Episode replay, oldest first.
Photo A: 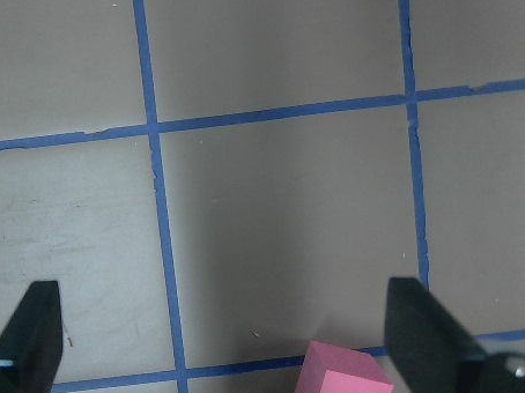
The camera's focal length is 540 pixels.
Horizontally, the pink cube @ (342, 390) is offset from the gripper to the right.
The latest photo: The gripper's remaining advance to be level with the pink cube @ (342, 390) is 25.8 cm.
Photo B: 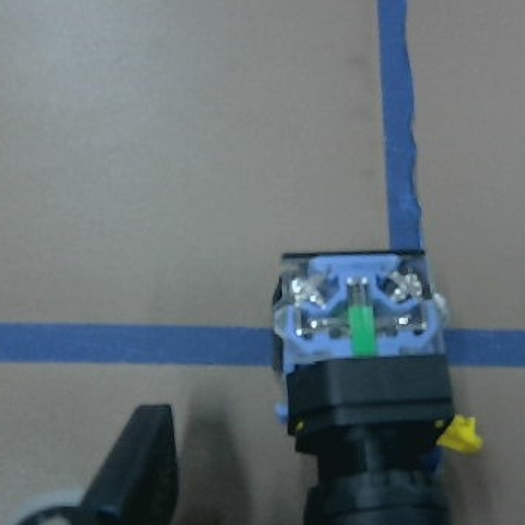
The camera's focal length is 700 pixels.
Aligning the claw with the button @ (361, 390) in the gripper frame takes 0.6 cm left and 1.6 cm up.
